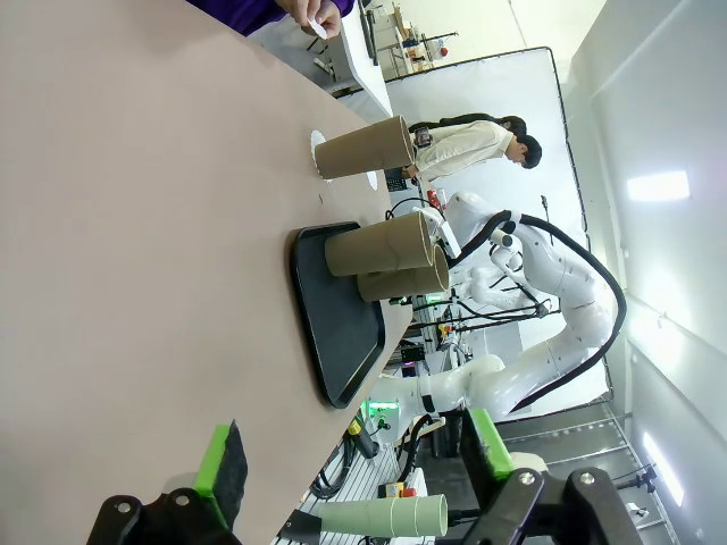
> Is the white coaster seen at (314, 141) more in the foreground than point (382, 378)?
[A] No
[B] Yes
B
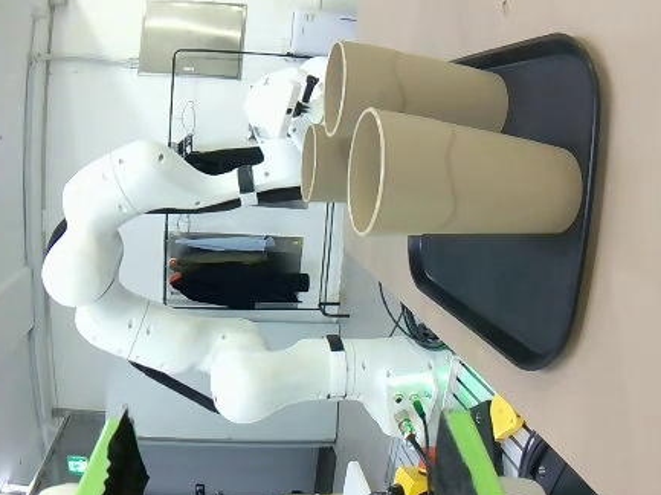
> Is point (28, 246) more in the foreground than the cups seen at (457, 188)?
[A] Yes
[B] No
B
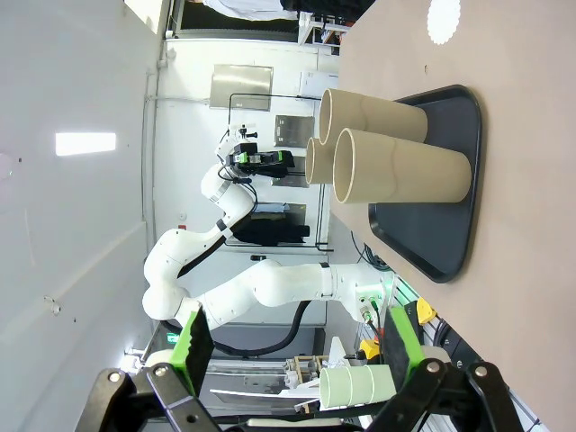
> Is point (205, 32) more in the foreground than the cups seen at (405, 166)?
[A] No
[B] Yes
A
